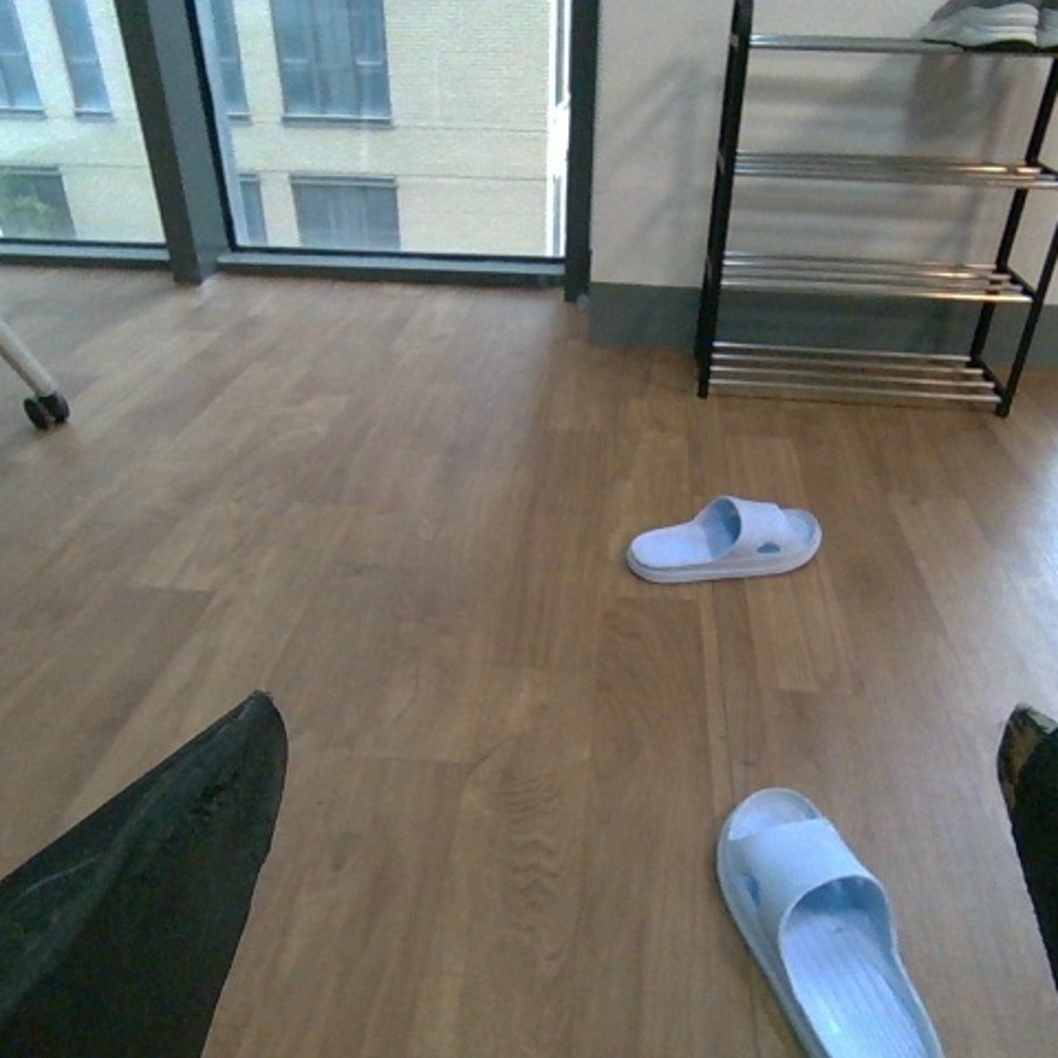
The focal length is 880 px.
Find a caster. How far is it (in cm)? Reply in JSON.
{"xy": [45, 413], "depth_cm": 125.1}
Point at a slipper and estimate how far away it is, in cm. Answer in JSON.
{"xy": [810, 909], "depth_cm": 60.1}
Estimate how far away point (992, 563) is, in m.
1.02
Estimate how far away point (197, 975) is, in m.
0.08
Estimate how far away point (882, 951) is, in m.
0.57
